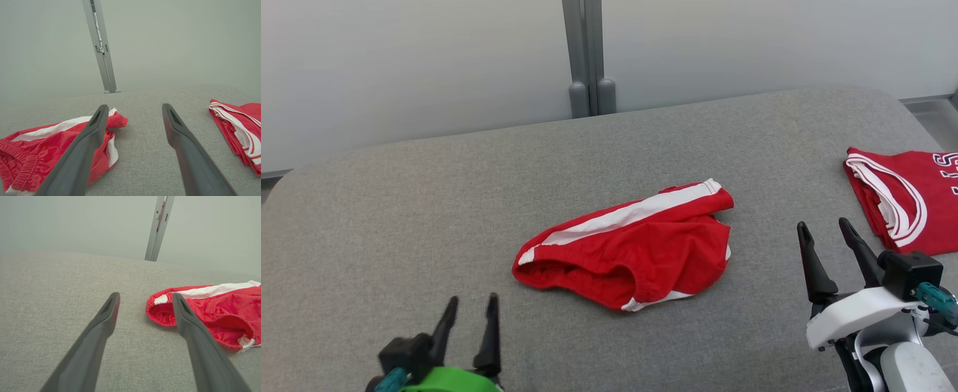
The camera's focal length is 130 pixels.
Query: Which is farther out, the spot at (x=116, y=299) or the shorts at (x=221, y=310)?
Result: the shorts at (x=221, y=310)
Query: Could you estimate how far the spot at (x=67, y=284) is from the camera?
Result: 28.5 centimeters
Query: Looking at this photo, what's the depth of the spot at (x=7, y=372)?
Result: 15.8 centimeters
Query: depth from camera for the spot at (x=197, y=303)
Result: 24.8 centimeters
